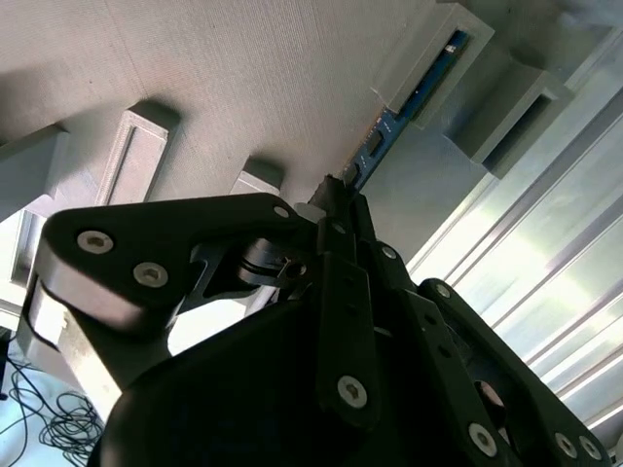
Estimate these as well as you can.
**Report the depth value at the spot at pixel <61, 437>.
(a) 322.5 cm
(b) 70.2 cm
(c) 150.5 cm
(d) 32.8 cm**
(c)

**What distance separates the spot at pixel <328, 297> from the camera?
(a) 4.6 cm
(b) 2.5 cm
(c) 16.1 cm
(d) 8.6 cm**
(d)

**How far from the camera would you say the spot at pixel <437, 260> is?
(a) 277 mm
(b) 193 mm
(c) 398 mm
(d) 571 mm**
(b)

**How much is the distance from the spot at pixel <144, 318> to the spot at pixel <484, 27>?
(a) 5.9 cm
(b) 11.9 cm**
(b)

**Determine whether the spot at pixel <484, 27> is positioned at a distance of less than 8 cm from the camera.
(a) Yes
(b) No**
(b)

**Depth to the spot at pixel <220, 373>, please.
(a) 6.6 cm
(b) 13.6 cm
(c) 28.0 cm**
(a)

